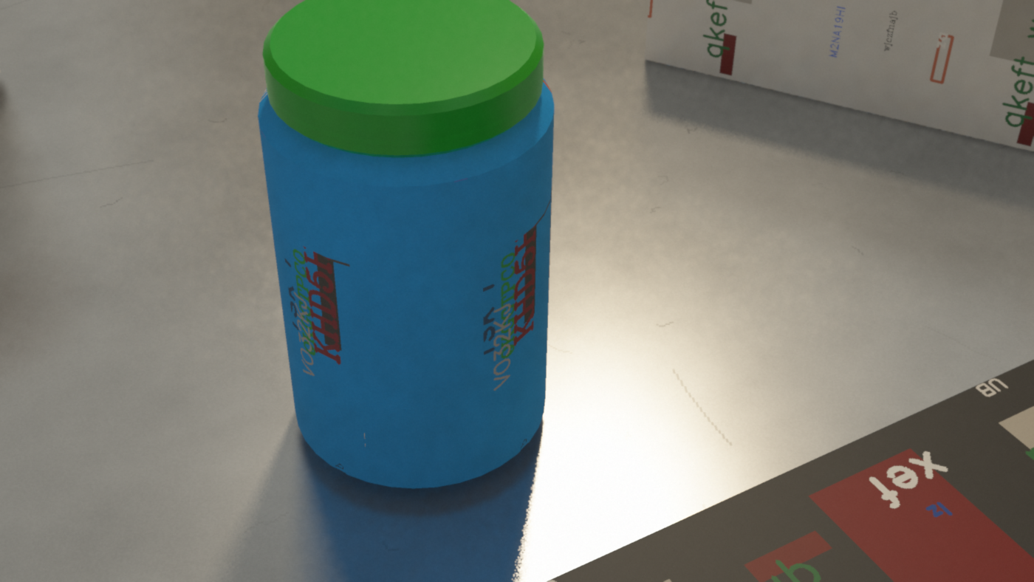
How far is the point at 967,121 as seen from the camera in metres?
0.56

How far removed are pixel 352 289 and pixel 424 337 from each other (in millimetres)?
23

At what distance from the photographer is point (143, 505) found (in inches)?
15.70

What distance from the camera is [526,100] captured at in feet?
1.12

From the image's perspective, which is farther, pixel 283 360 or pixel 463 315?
pixel 283 360

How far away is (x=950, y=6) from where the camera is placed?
1.748 feet

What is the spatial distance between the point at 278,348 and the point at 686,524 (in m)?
0.16

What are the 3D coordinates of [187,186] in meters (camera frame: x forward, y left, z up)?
(0.528, 0.127, 0.040)

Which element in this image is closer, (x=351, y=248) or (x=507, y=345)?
(x=351, y=248)

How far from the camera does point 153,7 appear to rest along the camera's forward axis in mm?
645

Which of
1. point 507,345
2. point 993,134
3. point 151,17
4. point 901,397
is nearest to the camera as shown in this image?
point 507,345

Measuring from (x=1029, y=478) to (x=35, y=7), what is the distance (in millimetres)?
490

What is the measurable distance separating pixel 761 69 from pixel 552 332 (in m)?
0.19

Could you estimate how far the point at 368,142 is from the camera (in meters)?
0.33

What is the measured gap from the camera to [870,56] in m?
0.56

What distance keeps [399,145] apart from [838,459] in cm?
15.6

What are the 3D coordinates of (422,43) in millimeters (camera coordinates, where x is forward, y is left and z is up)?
(346, 24, 63)

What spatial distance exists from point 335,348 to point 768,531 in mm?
126

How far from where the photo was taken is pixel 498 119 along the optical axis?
33.4 centimetres

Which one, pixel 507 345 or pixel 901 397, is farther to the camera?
pixel 901 397

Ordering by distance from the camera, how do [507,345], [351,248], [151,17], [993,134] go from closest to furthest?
[351,248] → [507,345] → [993,134] → [151,17]

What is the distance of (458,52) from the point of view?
1.125ft

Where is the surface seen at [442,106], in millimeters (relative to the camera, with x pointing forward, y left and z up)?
(324, 18, 44)
